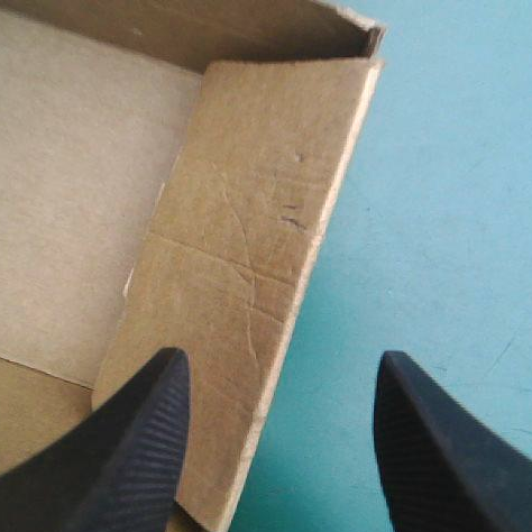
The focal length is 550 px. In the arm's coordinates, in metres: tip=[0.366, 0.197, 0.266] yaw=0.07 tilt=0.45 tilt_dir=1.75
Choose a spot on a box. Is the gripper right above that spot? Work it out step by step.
Box: pixel (71, 263)
Where the gripper would land: (294, 329)
Gap right in the image ≈ -0.119 m
Gap up in the image ≈ 0.033 m
Image right, in the arm's axes = (cos(yaw), sin(yaw)) = (cos(0.07), sin(0.07)) = (0.998, 0.070)
Image up, in the arm's axes = (-sin(yaw), cos(yaw)) = (-0.070, 0.998)
Move = gap right × image right + gap up × image up = -0.119 × (0.998, 0.070) + 0.033 × (-0.070, 0.998) = (-0.121, 0.025) m
New position = tip + move = (0.366, 0.197) + (-0.121, 0.025) = (0.245, 0.222) m
Distance to move = √((-0.121)² + 0.025²) = 0.124 m
Lined up (within 0.02 m)? 0.124 ≥ 0.02, so no
